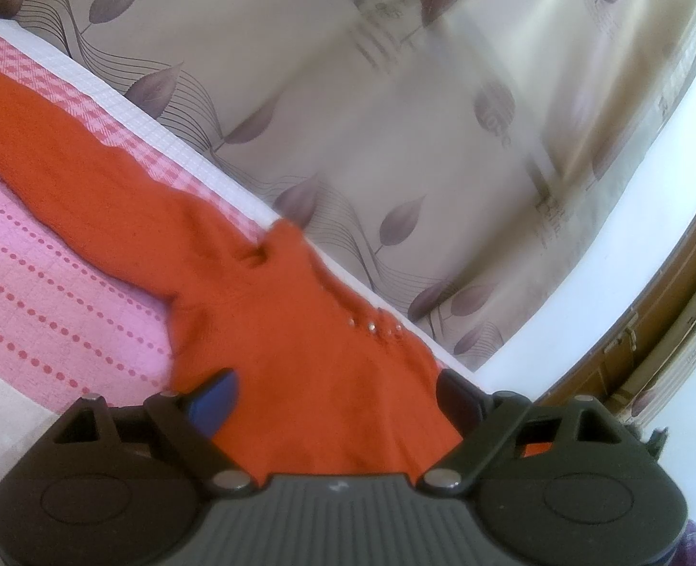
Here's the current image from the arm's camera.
**Question:** Compare the depth of the surface at (477, 473) and the surface at (429, 223). Which is farther?
**Answer:** Between the surface at (477, 473) and the surface at (429, 223), the more distant from the lens is the surface at (429, 223).

**Question:** State how much farther from the camera the surface at (447, 286) is than the surface at (49, 248). No need to be exact.
**Answer:** Behind the surface at (49, 248), at a greater camera distance, sits the surface at (447, 286), by 19 inches.

**Question:** What's the depth of the surface at (137, 93) in this frame? No need to be exact.
**Answer:** The surface at (137, 93) appears at a camera distance of 13 inches.

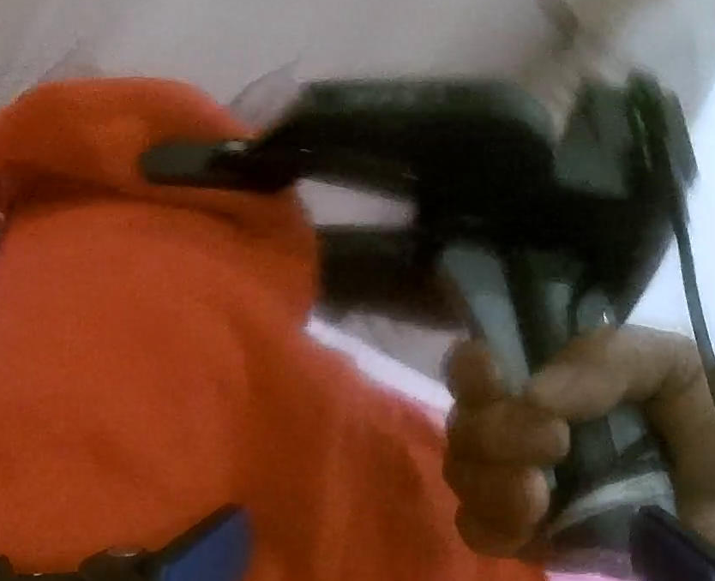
**Question:** What's the depth of the surface at (429, 51) in this frame? No need to be exact.
**Answer:** The surface at (429, 51) appears at a camera distance of 19 inches.

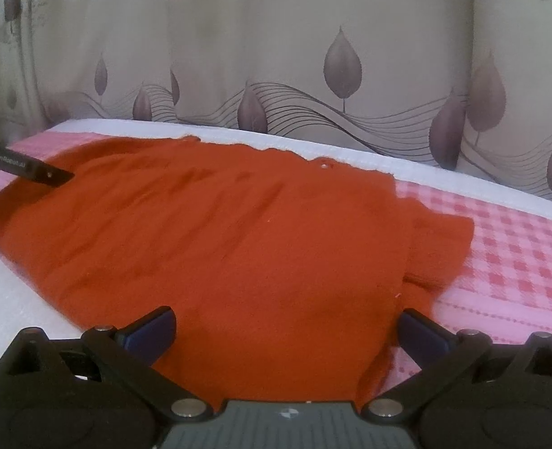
**Question:** What's the depth of the surface at (108, 88) in this frame? No need to be exact.
**Answer:** The surface at (108, 88) appears at a camera distance of 22 inches.

